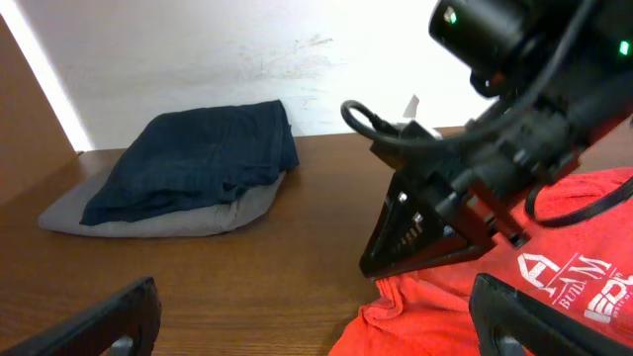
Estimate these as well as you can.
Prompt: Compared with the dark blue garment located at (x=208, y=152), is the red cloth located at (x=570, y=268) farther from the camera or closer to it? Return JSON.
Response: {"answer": "closer"}

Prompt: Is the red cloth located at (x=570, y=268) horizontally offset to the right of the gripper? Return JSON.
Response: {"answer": true}

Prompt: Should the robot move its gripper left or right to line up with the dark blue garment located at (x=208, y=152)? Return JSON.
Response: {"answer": "left"}

